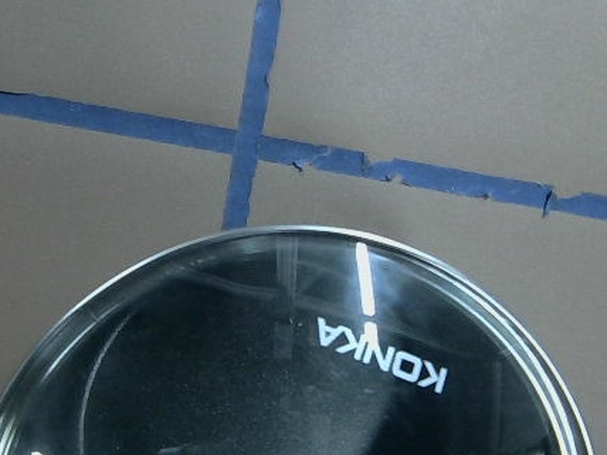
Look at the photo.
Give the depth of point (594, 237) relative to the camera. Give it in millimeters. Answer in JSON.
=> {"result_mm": 283}
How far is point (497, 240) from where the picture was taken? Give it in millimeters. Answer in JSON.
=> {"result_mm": 278}
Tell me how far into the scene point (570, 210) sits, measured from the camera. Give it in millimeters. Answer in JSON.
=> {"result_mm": 282}
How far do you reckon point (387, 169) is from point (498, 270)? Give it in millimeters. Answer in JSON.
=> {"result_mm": 62}
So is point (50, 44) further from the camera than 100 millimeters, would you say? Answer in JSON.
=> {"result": true}
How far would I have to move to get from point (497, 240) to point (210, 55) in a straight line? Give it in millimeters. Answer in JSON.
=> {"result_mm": 138}
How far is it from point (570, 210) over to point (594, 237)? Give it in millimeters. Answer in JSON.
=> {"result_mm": 15}
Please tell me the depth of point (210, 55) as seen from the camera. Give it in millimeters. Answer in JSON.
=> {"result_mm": 261}
